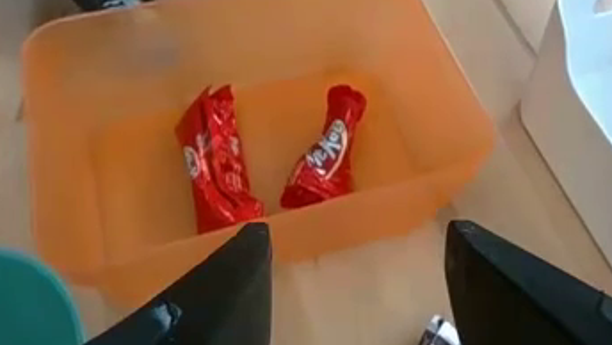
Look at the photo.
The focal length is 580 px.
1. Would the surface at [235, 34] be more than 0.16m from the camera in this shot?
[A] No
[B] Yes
B
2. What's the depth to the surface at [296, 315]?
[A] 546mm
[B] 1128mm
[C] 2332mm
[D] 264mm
D
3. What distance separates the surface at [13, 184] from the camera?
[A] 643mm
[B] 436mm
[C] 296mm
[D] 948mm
C
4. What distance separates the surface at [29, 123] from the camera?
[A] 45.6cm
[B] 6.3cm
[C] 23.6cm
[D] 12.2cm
C
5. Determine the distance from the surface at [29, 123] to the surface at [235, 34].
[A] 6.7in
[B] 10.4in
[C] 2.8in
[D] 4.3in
D
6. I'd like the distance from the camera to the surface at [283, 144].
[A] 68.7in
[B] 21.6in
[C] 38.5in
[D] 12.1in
D
